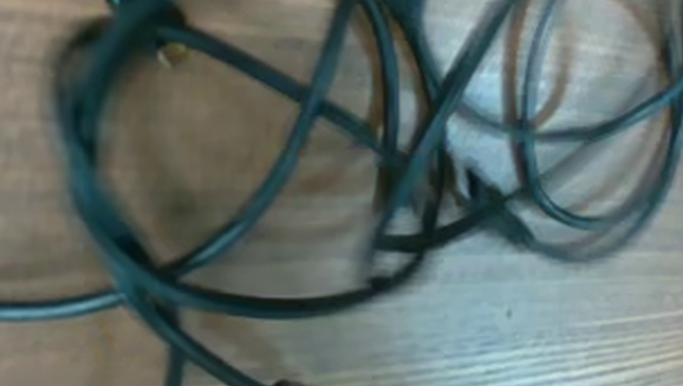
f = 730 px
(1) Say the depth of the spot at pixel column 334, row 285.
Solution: Looks like 27.5 centimetres.
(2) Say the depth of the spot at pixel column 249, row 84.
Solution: Looks like 23.9 centimetres.
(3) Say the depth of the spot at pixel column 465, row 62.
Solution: Looks like 27.4 centimetres.
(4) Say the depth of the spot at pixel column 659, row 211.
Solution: Looks like 34.9 centimetres.
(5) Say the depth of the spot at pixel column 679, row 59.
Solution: Looks like 32.7 centimetres.
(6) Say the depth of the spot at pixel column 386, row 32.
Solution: Looks like 25.6 centimetres.
